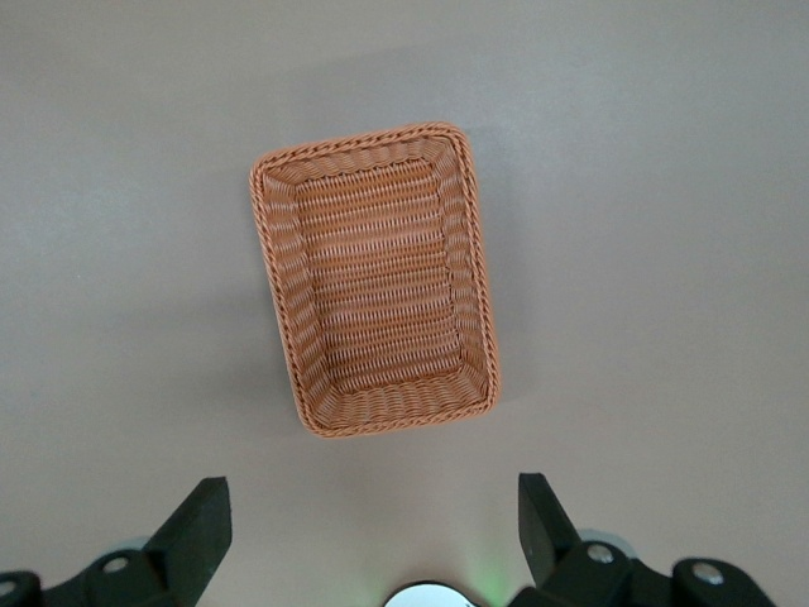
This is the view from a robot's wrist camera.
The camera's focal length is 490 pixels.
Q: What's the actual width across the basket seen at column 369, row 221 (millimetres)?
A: 239
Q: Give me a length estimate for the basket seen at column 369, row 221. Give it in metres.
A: 0.336
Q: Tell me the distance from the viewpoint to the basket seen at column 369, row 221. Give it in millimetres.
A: 593
